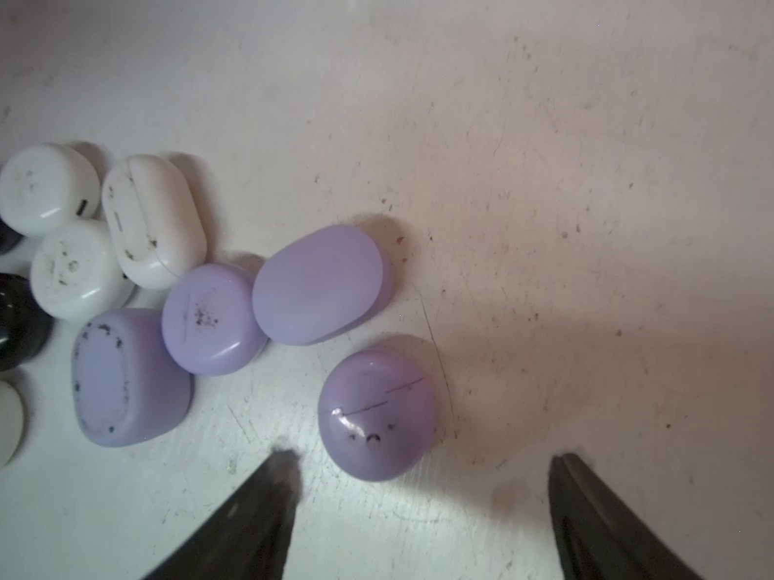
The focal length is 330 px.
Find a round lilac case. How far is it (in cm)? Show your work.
Location: (215, 338)
Edges: (198, 267), (223, 374)
Span in pixels = √((223 - 198)² + (374 - 267)²) = 110 px
Actual span ≈ 4.7 cm
Distance = focal length × actual span / span in pixels = 330 × 4.7 / 110 = 14.1 cm
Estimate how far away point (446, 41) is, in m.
0.17
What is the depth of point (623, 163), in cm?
14.9
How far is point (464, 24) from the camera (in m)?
0.17
